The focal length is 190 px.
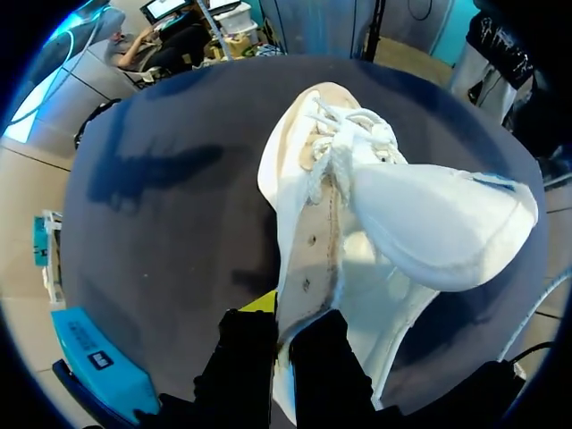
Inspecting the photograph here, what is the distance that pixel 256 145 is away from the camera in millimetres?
219

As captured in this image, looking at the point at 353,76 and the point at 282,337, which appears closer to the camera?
the point at 282,337

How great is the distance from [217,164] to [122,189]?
8.69 inches

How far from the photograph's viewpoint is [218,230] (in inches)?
8.41

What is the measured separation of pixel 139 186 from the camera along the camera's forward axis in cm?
24.7

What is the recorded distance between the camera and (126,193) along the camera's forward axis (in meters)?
0.252

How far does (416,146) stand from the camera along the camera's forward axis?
0.189 metres

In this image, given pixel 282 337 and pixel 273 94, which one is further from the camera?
pixel 273 94

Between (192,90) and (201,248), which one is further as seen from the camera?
(192,90)

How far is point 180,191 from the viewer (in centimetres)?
23.0

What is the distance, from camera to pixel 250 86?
0.770 feet

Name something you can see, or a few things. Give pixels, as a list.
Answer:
- tongue (438, 224)

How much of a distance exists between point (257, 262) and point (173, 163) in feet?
0.627

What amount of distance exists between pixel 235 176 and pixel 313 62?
0.229 m

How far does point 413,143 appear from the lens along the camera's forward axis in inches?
7.48

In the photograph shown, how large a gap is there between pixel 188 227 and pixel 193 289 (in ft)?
0.262

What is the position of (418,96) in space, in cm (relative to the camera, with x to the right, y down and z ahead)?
(21.2, -19.4, 19.3)

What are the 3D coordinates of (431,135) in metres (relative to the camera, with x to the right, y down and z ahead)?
(0.206, -0.117, 0.186)
